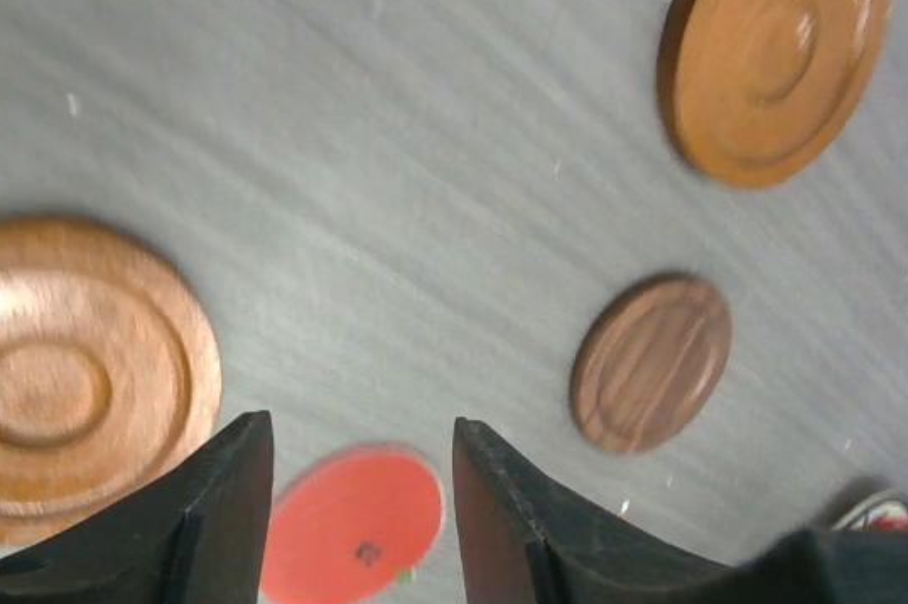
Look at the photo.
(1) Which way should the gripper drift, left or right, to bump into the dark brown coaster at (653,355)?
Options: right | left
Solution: right
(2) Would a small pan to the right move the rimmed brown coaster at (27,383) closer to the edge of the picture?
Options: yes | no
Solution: yes
